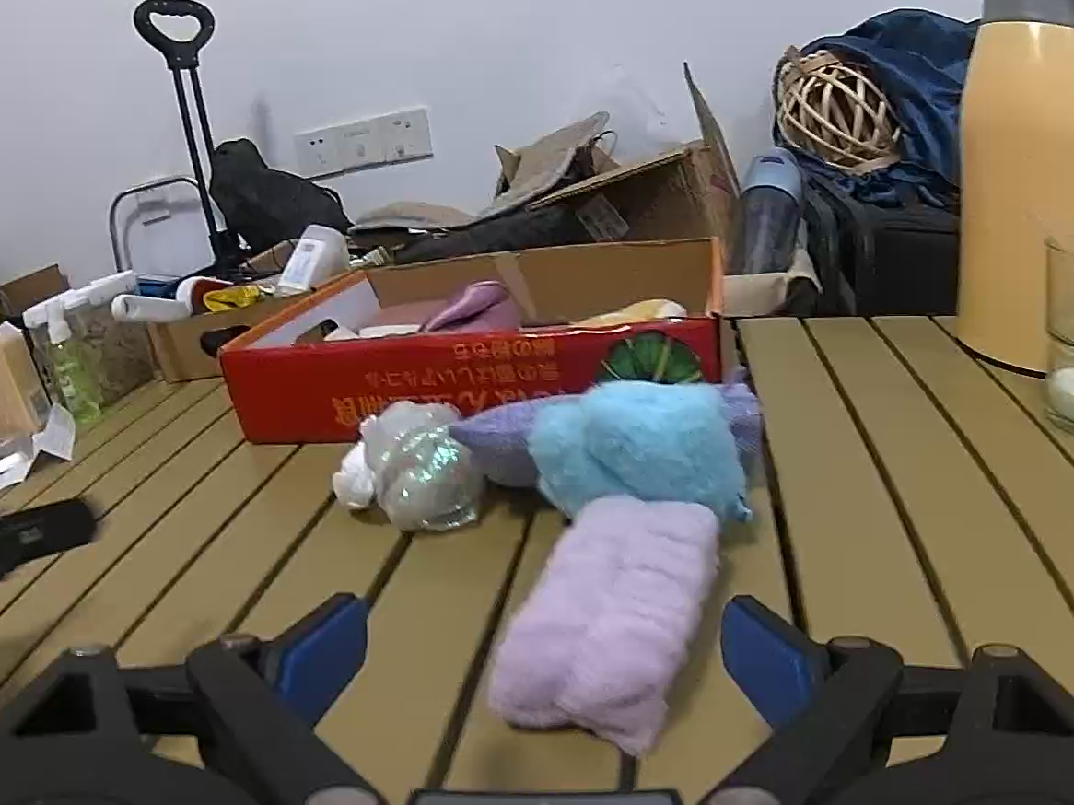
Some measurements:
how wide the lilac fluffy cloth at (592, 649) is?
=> My estimate is 5.2 centimetres.
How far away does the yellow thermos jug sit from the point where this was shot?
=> 32.2 centimetres, roughly.
